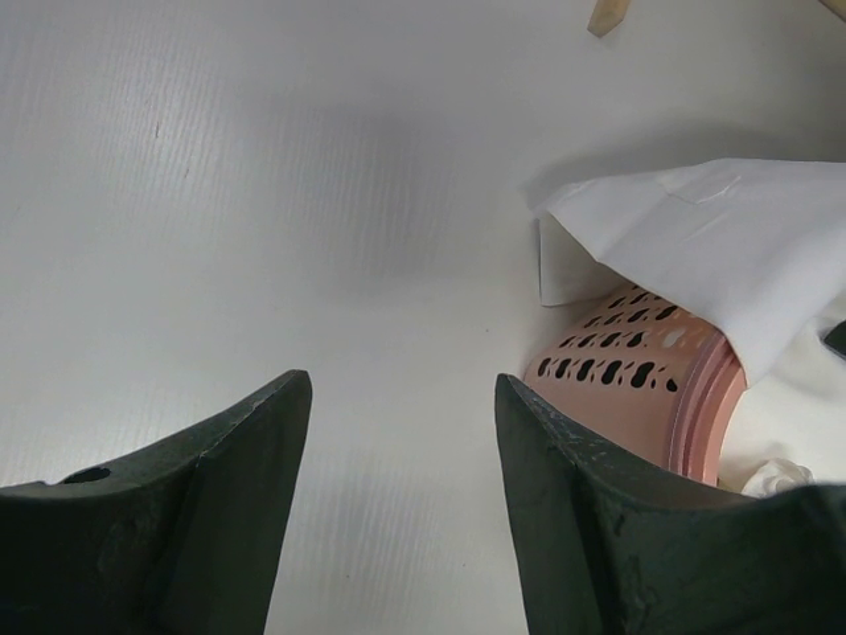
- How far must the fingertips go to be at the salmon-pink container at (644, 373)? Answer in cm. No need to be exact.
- ~11 cm.
